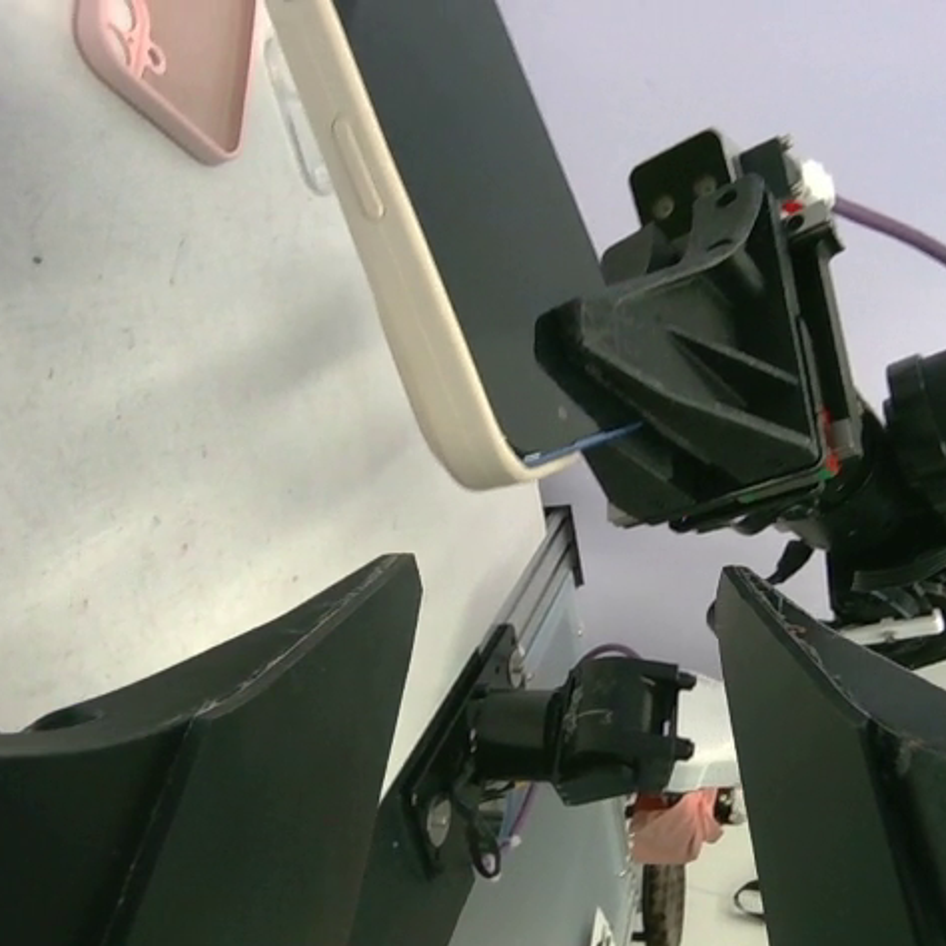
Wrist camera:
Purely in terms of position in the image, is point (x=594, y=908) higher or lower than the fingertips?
Lower.
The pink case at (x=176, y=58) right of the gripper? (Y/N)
N.
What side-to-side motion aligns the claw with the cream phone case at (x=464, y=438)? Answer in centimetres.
Left 1.7 centimetres.
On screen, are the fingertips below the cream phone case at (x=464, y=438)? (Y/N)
Y.
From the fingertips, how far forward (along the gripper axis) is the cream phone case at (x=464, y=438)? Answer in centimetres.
About 1.2 centimetres.
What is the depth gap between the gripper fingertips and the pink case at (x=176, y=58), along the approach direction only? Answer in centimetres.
About 24.8 centimetres.
